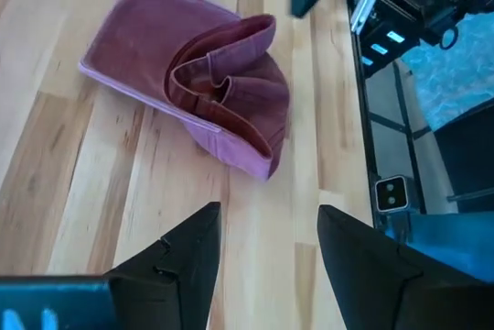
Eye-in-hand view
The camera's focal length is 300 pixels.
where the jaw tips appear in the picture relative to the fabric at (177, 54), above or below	Below.
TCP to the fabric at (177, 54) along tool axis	24.5 cm.
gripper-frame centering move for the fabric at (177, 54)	8.9 cm to the left, 6.2 cm up.
